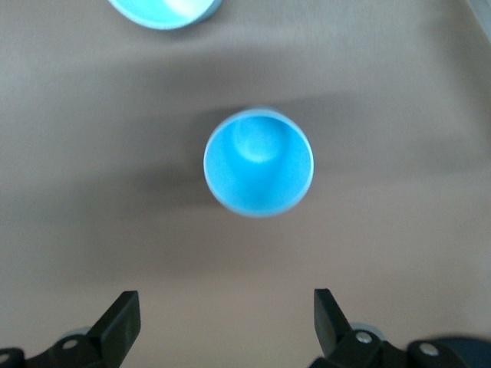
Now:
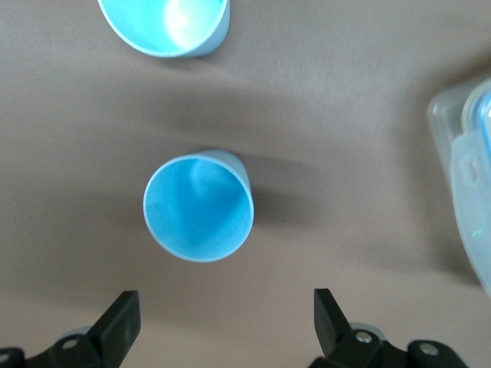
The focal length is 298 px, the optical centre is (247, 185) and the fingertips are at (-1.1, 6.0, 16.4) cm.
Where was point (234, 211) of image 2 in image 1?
[289, 158]
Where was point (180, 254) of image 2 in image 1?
[253, 210]
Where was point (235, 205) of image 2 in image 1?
[290, 150]
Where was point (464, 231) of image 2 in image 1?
out of view
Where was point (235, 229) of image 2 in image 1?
[297, 173]
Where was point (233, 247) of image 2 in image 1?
[301, 192]
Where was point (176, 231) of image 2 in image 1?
[241, 192]
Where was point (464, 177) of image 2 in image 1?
out of view
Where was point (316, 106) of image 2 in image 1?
[337, 28]
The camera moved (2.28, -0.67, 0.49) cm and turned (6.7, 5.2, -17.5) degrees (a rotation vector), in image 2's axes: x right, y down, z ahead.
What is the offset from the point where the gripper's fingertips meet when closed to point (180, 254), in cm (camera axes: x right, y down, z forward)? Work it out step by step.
Match in image 1: (253, 210)
Lens distortion: small
With the camera's turn undone = (253, 210) rotated by (-6.7, -5.2, 17.5) degrees = (213, 242)
Disparity in x = 213 - 180 = 33 px
Pixels from centre = 213 - 247 = -34 px
Depth = (focal length * move right - pixels from centre * move ahead) / disparity = (298 * 2.28 - (-34) * 0.49) / 33 = (679.44 - (-16.66)) / 33 = 696.1 / 33 = 21.1 cm
Right of the camera = (x - centre x) * depth / focal length = (180 - 247) * 21.1 / 298 = -4.7 cm
Down from the camera = (y - centre y) * depth / focal length = (254 - 185) * 21.1 / 298 = 4.9 cm
Offset = (right, down, depth) - fingertips = (-4.7, 4.9, 21.1) - (-1.1, 6.0, 16.4) = (-3.6, -1.1, 4.7) cm
Between the fingers? no
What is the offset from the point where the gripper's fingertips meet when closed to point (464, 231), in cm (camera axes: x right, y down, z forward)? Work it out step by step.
Match in image 1: out of view, so can't triangulate
Depth by eye ≈ 25.1 cm
Right of the camera ≈ 18.5 cm
Down from the camera ≈ 3.9 cm
Offset = (right, down, depth) - fingertips = (18.5, 3.9, 25.1) - (-1.1, 6.0, 16.4) = (19.6, -2.1, 8.7) cm
Between the fingers? no
